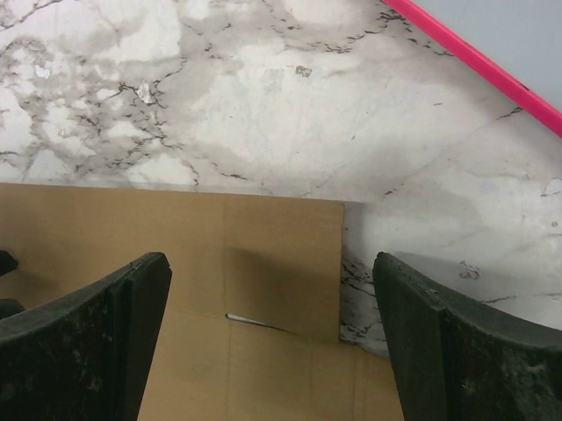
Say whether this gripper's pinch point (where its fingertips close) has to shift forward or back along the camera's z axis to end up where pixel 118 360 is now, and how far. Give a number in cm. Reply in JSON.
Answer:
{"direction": "back", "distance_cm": 4.5}

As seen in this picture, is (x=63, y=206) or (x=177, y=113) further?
(x=63, y=206)

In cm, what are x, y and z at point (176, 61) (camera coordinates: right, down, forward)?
(-5.3, -7.6, 19.5)

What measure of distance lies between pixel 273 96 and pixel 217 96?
1.19 inches

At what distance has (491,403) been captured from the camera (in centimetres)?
6.4

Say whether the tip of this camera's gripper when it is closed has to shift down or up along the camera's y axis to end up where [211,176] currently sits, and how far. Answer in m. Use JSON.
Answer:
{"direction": "up", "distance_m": 0.036}

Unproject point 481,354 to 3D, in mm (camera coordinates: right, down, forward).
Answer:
(36, 26, 67)

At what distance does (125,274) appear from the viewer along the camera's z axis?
0.380 feet

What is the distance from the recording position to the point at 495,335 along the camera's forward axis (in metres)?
0.068

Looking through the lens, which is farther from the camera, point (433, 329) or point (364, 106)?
point (364, 106)

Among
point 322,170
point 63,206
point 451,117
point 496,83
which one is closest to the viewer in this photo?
point 496,83

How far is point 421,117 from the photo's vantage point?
0.483ft

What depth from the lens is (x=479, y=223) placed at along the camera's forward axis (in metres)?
0.139

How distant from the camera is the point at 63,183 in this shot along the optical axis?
22.8 cm

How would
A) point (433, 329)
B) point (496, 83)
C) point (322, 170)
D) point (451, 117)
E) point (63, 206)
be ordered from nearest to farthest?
point (433, 329) → point (496, 83) → point (451, 117) → point (322, 170) → point (63, 206)

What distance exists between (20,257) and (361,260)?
0.218 meters

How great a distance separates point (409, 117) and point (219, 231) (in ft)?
0.320

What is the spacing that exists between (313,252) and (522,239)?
0.253ft

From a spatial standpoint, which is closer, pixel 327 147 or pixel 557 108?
pixel 557 108

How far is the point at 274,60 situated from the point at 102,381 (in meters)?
0.142

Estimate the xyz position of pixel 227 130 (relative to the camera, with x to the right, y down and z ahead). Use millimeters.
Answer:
(-25, -38, 183)

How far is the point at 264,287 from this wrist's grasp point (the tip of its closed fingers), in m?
0.027

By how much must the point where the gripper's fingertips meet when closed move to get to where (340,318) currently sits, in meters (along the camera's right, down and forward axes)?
(0.029, 0.026, 0.010)

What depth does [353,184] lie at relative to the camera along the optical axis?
0.518ft

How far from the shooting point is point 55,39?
0.233m

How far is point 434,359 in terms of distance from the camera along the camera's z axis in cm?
8.8

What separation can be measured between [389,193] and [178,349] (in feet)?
0.422
